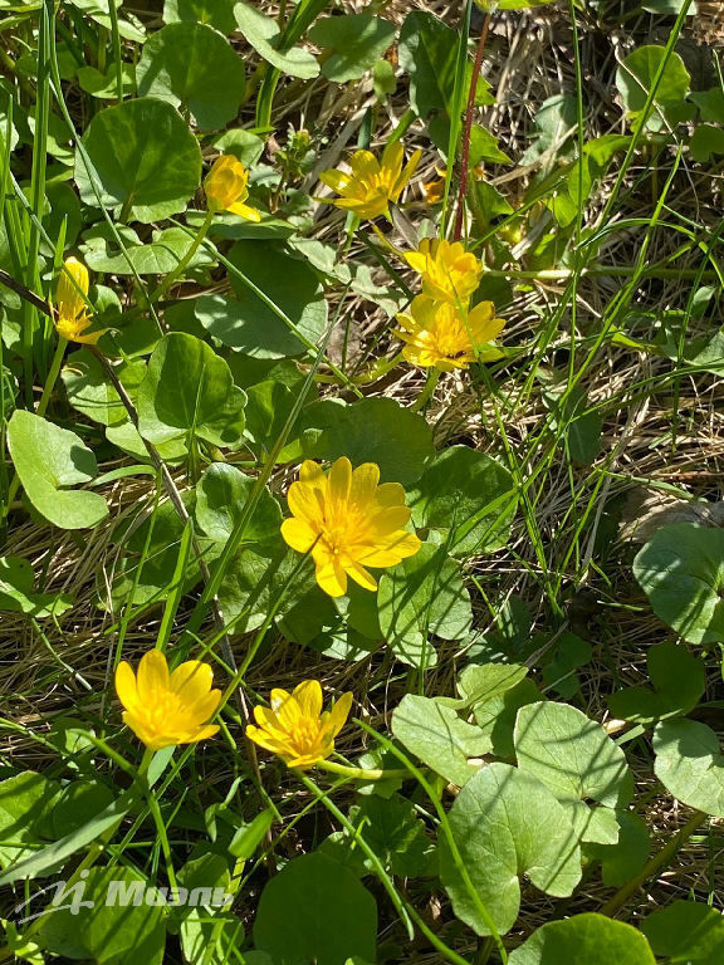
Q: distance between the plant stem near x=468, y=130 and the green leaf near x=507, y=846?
About 200 mm

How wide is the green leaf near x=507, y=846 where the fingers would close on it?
About 35 mm

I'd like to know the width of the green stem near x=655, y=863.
About 3 mm

